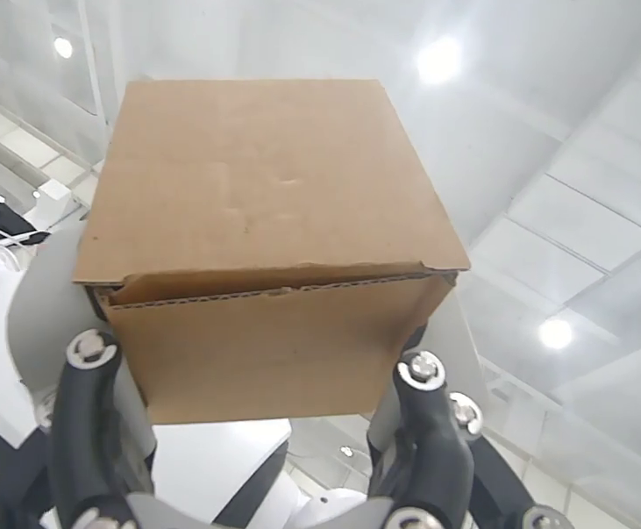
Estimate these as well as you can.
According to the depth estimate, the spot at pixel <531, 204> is 345 centimeters from the camera.
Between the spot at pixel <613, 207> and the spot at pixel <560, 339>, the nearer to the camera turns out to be the spot at pixel <613, 207>.
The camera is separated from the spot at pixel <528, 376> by 435 centimeters.
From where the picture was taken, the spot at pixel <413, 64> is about 331 centimeters away.
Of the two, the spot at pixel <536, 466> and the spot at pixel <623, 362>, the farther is the spot at pixel <536, 466>.
